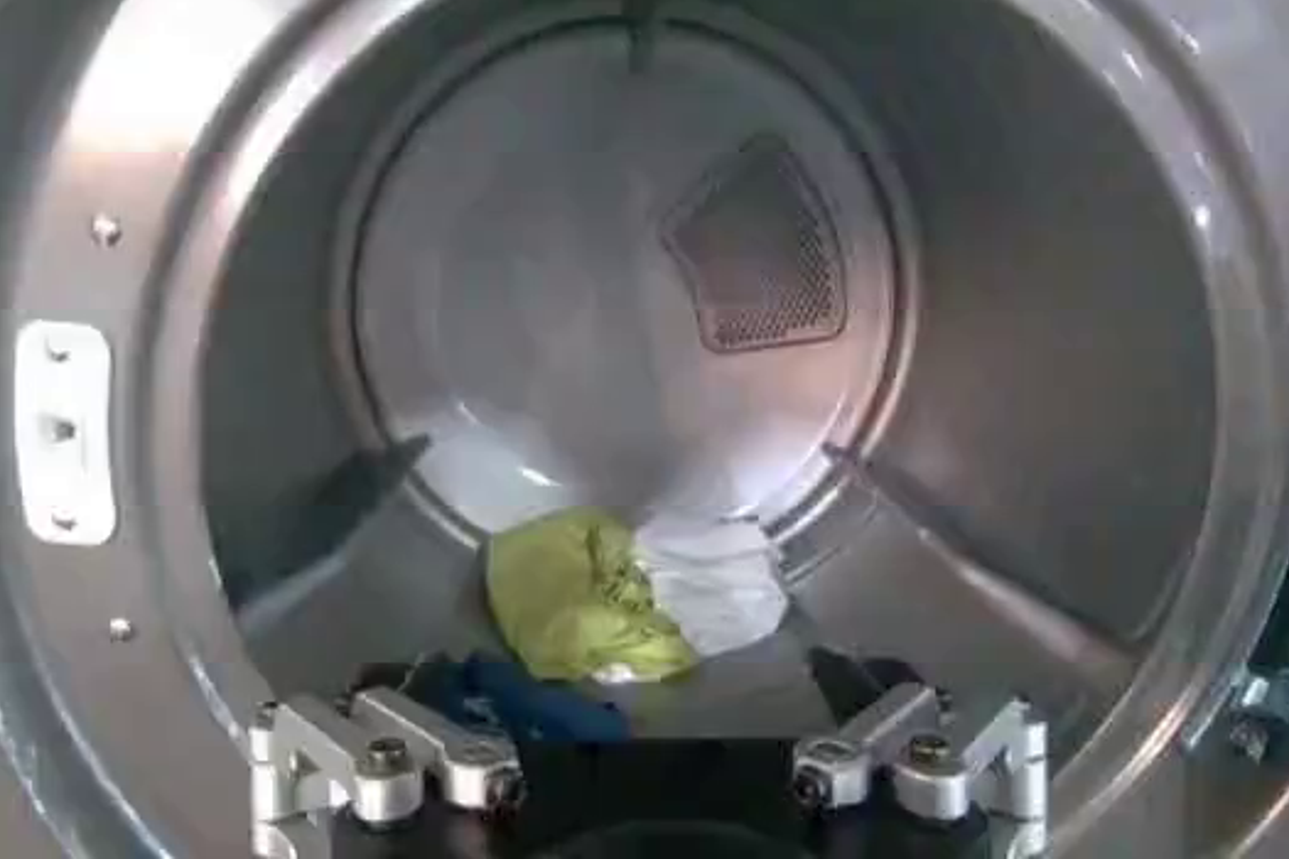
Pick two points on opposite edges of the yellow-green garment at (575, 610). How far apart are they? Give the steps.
Physical span ~ 1.4 cm
Edge pixels: (511, 645), (643, 574)
Span in pixels = sqrt((643 - 511)**2 + (645 - 574)**2) = 150 px
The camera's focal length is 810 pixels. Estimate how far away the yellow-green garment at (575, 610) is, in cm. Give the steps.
Depth = focal length * physical span / span in pixels = 810 * 1.4 / 150 = 7.6 cm
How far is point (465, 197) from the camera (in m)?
0.082
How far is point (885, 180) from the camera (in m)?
0.080
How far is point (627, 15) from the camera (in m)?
0.078
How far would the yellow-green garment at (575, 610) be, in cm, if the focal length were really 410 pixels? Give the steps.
Depth = focal length * physical span / span in pixels = 410 * 1.4 / 150 = 3.8 cm
